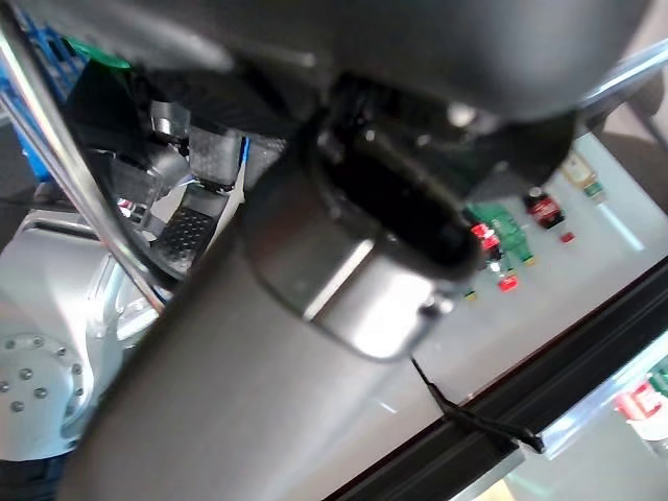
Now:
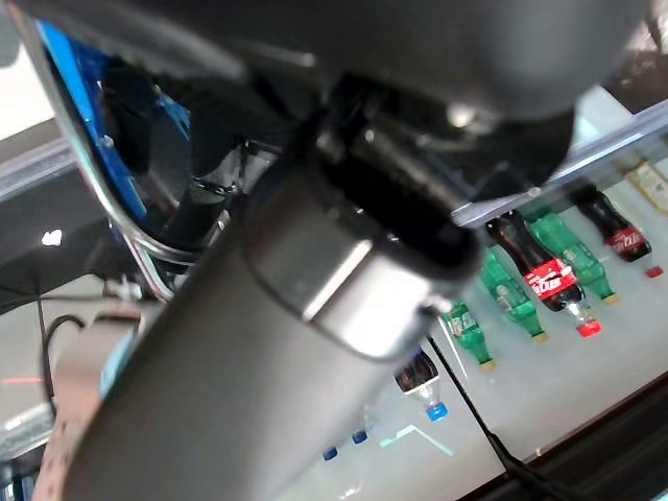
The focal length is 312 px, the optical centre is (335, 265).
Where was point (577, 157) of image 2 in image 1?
hidden
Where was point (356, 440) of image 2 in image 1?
hidden
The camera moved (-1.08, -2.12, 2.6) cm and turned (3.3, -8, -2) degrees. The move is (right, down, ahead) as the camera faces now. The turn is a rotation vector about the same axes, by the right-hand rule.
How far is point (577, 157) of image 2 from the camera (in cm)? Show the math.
Same point in image 1: hidden, so can't triangulate
Depth by eye ≈ 50.3 cm
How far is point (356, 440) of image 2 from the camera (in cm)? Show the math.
Same point in image 1: hidden, so can't triangulate
Depth by eye ≈ 64.3 cm
